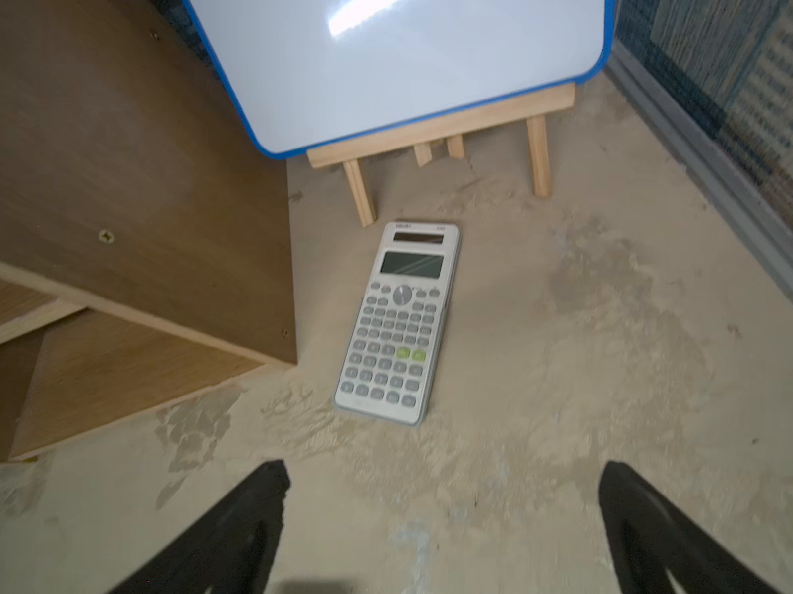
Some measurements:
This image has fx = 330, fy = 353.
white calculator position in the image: [400, 324]
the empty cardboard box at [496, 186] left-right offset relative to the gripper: Not in view
